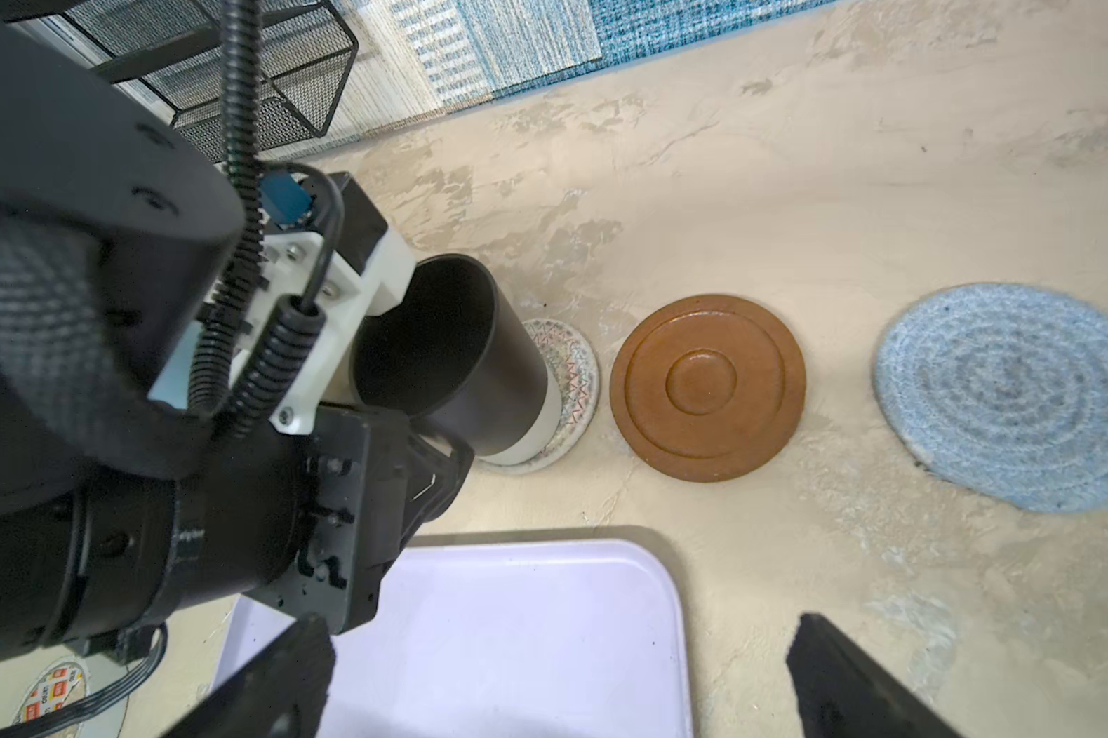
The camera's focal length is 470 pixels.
If the camera swivels sideways, in which direction, left or right, does the blue-grey woolly coaster at (1020, 388) get centred before it is lost? Format: JSON
Answer:
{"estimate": "right"}
One statement says the blue-grey woolly coaster at (1020, 388) is right of the image centre; another says it is left. Which should be accepted, the second or the first? Format: JSON
Answer:
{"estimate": "the first"}
